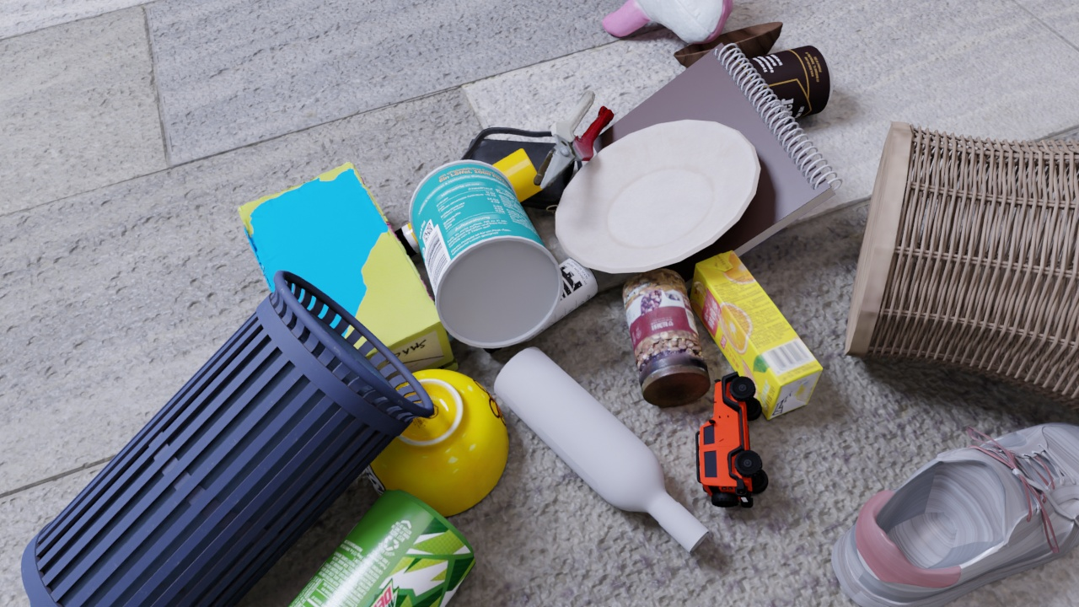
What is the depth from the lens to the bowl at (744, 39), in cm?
85.6
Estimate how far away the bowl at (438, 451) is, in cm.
60.2
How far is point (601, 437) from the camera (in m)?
0.568
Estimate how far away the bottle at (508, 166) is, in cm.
72.6
